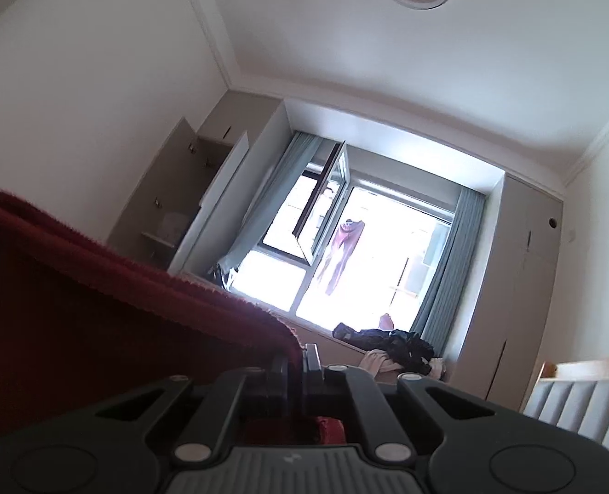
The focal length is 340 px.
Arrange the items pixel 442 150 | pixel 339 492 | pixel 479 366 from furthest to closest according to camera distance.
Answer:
pixel 442 150 → pixel 479 366 → pixel 339 492

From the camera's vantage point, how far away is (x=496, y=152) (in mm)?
2255

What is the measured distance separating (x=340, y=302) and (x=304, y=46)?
6.633 feet

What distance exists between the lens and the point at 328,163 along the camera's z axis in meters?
2.470

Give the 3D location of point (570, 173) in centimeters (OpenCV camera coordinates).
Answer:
(200.8, -60.4, 196.7)

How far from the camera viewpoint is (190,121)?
245.8 cm

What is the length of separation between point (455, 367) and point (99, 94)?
2664mm

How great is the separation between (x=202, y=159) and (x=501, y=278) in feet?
8.017

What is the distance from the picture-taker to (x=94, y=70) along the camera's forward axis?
1.519 metres

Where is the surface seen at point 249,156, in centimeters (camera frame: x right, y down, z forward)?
(-40.8, -68.5, 249.3)

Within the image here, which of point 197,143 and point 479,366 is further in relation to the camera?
point 197,143

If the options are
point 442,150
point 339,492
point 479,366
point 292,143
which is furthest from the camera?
point 292,143

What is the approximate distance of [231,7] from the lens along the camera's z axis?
6.796 feet

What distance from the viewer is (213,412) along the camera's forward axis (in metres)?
0.069

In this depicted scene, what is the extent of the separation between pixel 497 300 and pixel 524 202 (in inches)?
30.36

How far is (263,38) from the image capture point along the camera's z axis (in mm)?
2308

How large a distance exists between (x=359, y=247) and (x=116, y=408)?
112.04 inches

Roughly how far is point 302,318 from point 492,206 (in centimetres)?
172.1

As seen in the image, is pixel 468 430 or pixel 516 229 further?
pixel 516 229

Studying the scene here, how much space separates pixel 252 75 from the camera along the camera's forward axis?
2762mm

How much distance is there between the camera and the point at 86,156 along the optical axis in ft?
5.638

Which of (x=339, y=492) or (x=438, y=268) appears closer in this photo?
(x=339, y=492)

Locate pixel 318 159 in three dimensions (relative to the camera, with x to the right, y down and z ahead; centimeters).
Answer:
(12.2, -78.0, 298.5)
